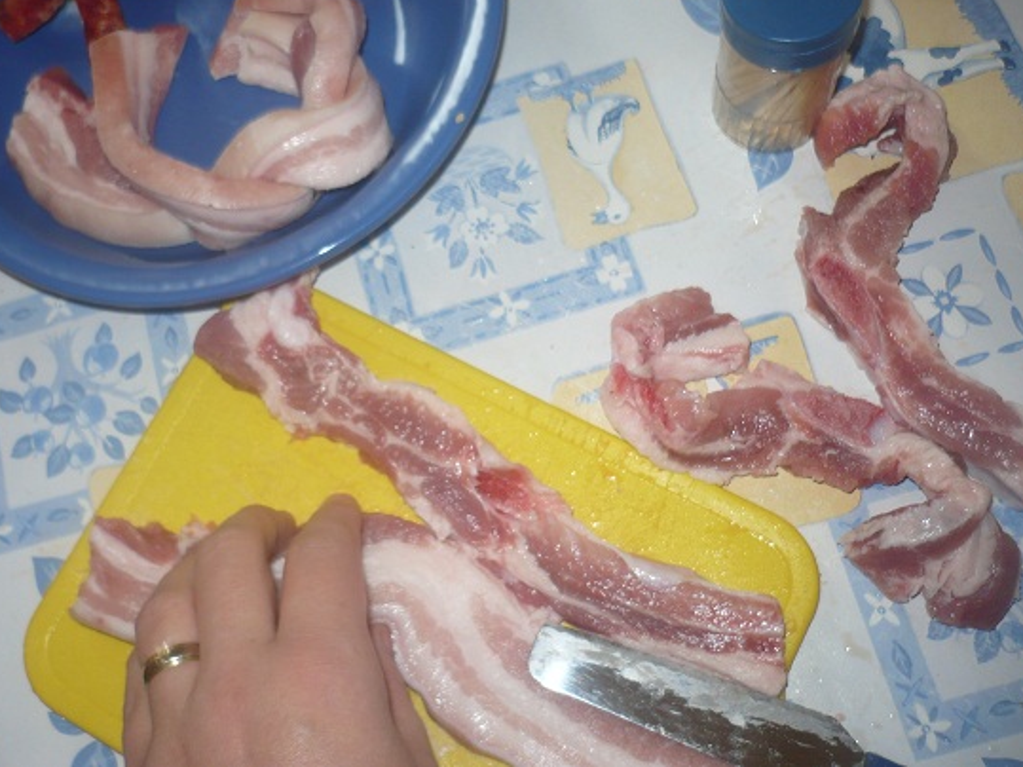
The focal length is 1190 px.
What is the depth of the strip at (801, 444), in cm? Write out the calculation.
Opposite edges: (610, 331), (1016, 594)
Real size ≈ 16.5 cm
Size in the image = sqrt((1016 - 610)^2 + (594 - 331)^2) = 484 px
Depth = focal length * real size / size in the image = 1190 * 16.5 / 484 = 40.6 cm
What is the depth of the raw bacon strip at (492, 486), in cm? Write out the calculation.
Opposite edges: (220, 310), (782, 688)
Real size ≈ 23.1 cm
Size in the image = sqrt((782 - 220)^2 + (688 - 310)^2) = 677 px
Depth = focal length * real size / size in the image = 1190 * 23.1 / 677 = 40.6 cm
